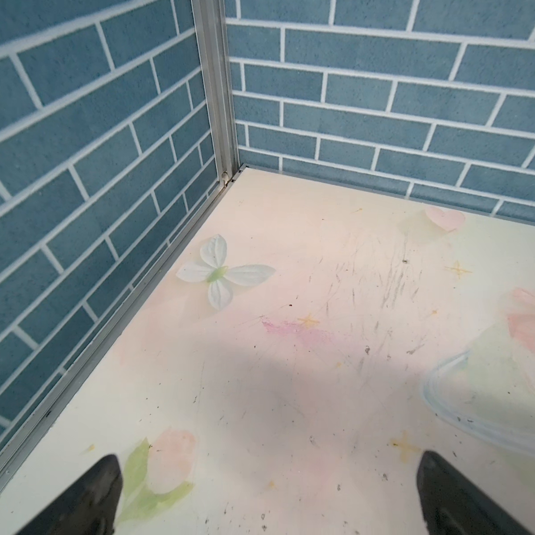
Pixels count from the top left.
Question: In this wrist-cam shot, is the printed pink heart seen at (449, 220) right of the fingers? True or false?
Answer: true

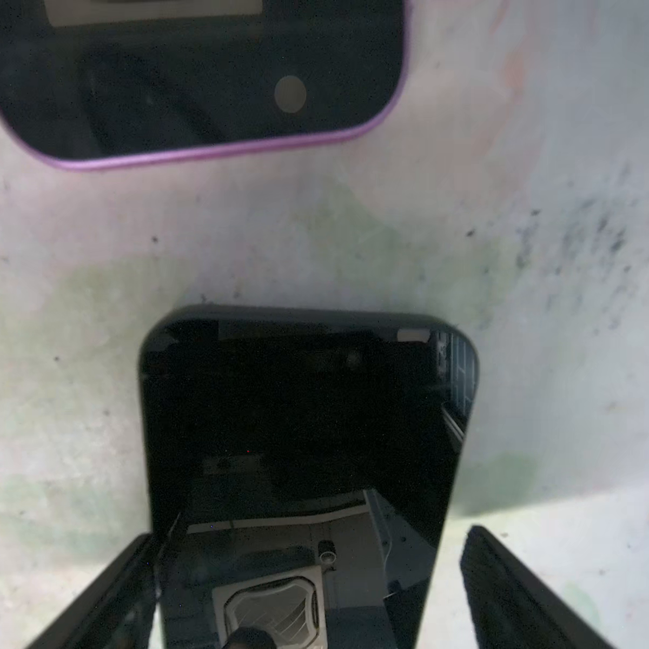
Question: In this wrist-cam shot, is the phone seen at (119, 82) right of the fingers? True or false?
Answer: false

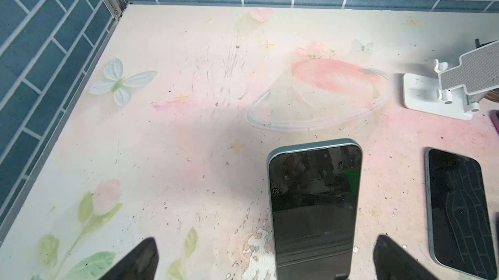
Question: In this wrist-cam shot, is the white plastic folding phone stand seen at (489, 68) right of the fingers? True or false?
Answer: true

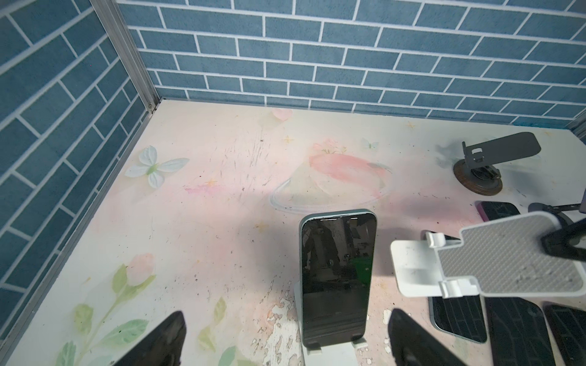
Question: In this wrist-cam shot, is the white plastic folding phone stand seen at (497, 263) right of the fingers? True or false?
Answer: true

